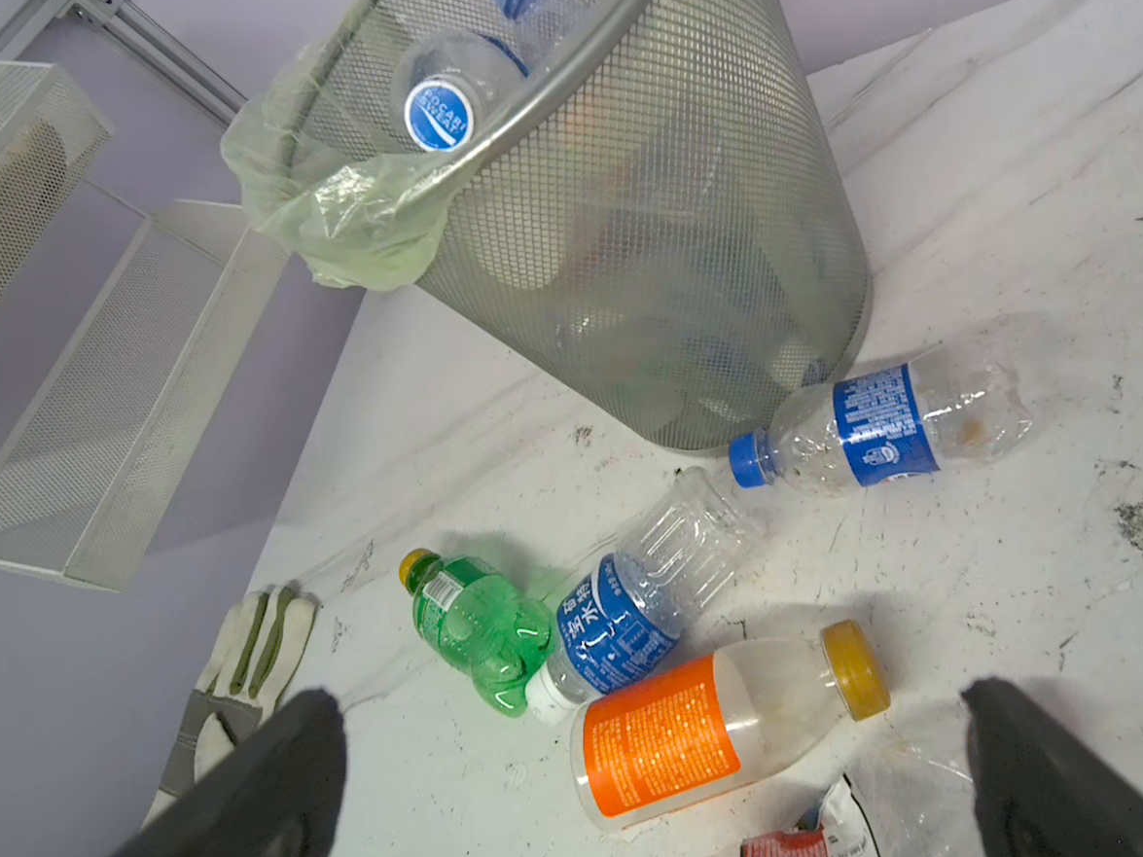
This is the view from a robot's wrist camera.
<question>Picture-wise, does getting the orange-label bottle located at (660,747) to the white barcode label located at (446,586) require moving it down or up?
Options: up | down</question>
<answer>up</answer>
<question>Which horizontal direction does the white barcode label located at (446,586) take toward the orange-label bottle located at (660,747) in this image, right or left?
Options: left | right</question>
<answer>right</answer>
